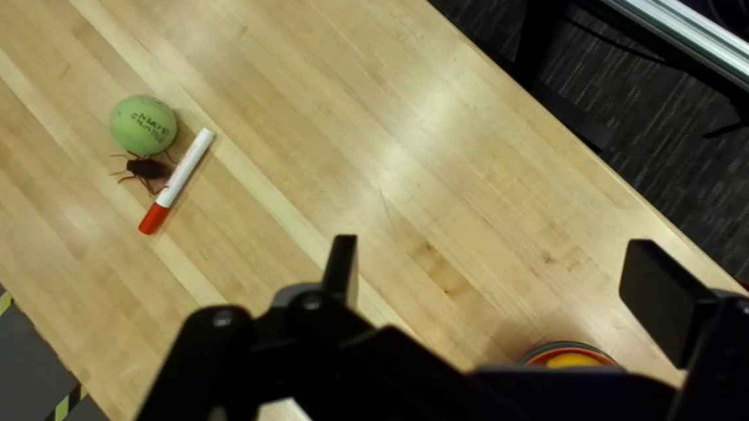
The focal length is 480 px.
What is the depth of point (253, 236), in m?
0.54
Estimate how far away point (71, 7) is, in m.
0.58
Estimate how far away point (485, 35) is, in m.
1.47
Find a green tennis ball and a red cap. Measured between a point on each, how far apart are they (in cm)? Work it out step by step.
Green tennis ball: at (142, 122), depth ≈ 49.9 cm
Red cap: at (153, 217), depth ≈ 53.9 cm
Offset across the image ≈ 10.0 cm
Depth offset = 53.9 - 49.9 = 4.0 cm
Straight-line distance = √(offset across the image² + depth offset²) = √(10.0² + 4.0²) = 10.8 cm
